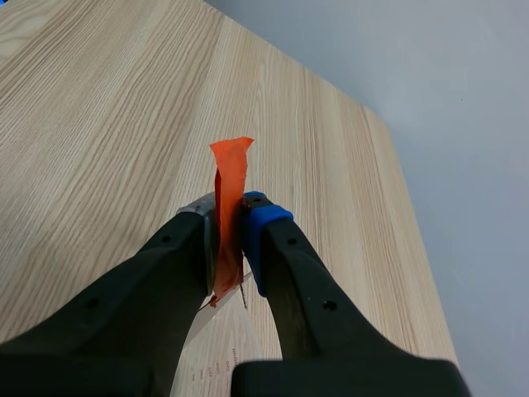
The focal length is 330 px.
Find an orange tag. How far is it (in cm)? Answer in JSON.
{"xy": [230, 150], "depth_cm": 11.1}
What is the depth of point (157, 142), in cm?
32.3
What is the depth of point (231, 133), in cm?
39.2
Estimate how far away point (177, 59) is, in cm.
41.1
